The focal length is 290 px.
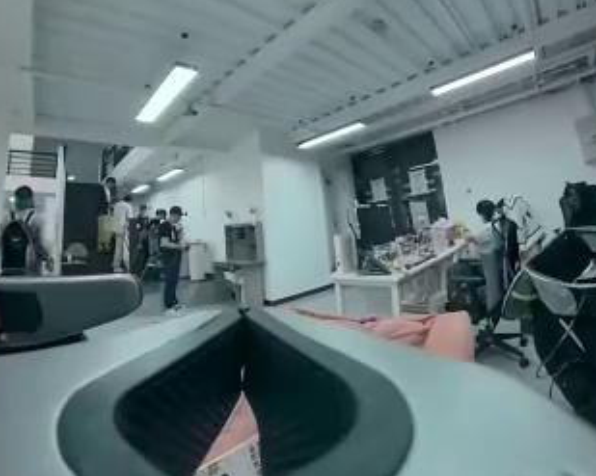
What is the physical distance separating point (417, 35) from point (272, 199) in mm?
2986

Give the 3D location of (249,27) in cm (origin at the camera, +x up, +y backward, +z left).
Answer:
(174.7, -201.0, 36.1)

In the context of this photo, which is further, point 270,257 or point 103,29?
point 270,257

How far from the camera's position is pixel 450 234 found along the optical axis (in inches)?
142.88

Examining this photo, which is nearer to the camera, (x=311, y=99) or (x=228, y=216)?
(x=311, y=99)

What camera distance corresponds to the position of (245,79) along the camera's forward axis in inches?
100.65

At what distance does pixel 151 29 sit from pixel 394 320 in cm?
256.1

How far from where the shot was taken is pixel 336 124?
428.5 cm

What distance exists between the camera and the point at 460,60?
2.897m

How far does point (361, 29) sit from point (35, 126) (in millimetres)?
4197

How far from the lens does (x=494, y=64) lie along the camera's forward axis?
7.836ft

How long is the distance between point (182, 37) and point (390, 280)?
2551mm

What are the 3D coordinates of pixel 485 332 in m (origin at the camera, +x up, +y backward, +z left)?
(-0.785, -2.208, -1.463)

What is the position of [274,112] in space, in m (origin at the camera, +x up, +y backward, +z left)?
(1.803, -3.953, 0.304)

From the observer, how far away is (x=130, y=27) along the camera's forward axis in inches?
66.40

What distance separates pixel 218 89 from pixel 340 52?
4.590 feet

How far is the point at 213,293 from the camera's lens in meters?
4.759

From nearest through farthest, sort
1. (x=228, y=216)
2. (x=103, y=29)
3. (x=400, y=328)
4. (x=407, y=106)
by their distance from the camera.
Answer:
1. (x=400, y=328)
2. (x=103, y=29)
3. (x=407, y=106)
4. (x=228, y=216)

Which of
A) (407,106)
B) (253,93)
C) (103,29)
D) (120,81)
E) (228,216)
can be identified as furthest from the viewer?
(228,216)

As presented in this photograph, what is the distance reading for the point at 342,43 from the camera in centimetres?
242.2

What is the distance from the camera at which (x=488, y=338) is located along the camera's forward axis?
2131 millimetres

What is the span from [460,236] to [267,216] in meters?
2.706

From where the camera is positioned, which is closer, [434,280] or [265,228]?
[434,280]
